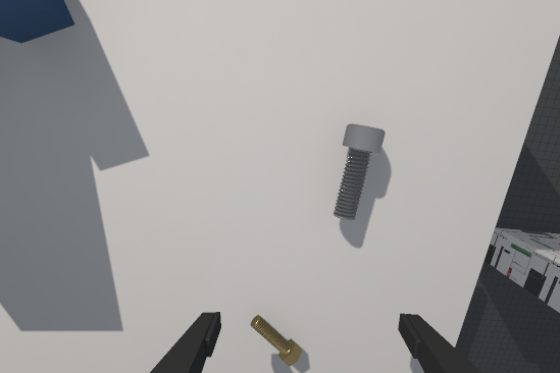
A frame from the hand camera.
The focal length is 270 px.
Across and up/down, how far is the bolt at pixel (x=273, y=336) from where the TCP is pointing, in centimeters?
=> Left 1.9 cm / down 3.7 cm.
Would the gripper still be short of the bolt at pixel (x=273, y=336) after advancing 7 cm in the direction it points? Write 1 for yes and 0 for no.
=> 0
Closer to the jaws, the bolt at pixel (x=356, y=166) or is it the spot at (x=277, y=300)?
=> The spot at (x=277, y=300).
Tell me whether the spot at (x=6, y=343) or the spot at (x=151, y=56) is closer to the end effector's fingertips.
=> The spot at (x=151, y=56).
